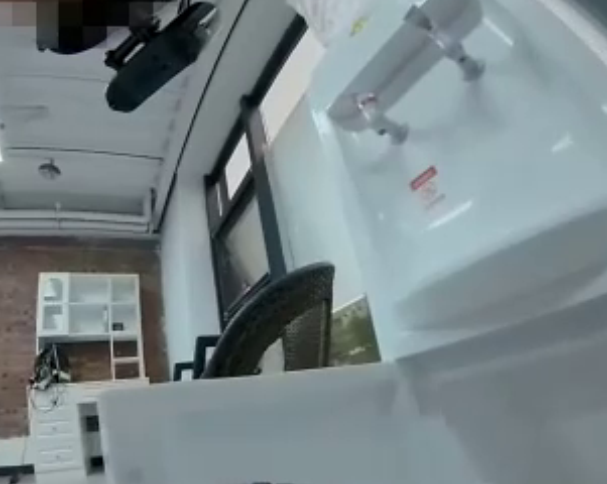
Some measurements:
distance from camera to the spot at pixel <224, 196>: 289.6 centimetres
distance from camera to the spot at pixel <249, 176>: 218.4 centimetres
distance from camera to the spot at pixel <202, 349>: 88.8 centimetres
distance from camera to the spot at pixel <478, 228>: 27.4 centimetres
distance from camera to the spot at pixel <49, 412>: 159.6 centimetres
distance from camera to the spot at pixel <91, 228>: 305.5 centimetres
